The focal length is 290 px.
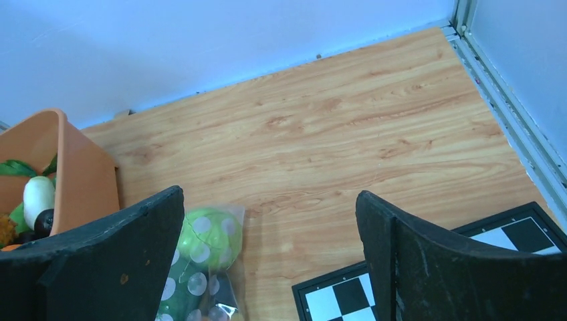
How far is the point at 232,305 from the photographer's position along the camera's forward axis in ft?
1.243

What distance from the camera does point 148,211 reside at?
10.9 centimetres

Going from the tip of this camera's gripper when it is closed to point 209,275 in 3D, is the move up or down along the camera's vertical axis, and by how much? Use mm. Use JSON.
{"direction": "down", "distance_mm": 133}

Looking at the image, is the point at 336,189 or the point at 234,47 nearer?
the point at 336,189

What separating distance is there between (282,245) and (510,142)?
384 mm

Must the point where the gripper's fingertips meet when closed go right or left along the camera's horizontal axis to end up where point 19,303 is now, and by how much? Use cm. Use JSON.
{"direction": "left", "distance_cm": 4.6}

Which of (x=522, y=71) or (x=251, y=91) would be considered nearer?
(x=522, y=71)

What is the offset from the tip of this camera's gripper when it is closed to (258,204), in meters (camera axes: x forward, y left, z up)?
(0.351, 0.033, -0.061)

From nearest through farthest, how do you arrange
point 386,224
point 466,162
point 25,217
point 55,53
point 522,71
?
point 386,224 → point 466,162 → point 522,71 → point 25,217 → point 55,53

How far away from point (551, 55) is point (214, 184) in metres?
0.565

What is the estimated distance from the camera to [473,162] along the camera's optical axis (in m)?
0.425

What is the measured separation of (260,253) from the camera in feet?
1.485

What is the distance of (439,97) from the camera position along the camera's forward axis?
0.500 metres

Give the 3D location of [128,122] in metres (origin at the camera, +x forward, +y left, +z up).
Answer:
(0.749, 0.400, 0.095)

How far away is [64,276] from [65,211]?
419 mm

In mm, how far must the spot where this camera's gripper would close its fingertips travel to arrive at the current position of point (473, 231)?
318

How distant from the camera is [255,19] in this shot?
591 millimetres

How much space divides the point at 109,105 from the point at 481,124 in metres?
0.849

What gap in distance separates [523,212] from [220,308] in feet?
1.283

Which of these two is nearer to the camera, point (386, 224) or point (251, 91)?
point (386, 224)

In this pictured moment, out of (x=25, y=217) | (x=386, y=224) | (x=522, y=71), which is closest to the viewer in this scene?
(x=386, y=224)

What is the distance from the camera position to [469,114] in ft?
1.531

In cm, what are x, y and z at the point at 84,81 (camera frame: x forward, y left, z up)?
(69.6, 48.0, 19.0)

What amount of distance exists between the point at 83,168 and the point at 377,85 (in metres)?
0.559

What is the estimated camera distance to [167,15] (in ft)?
1.882

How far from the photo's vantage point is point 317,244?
43.3 cm

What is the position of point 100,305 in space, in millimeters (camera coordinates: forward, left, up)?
(80, 51, -41)
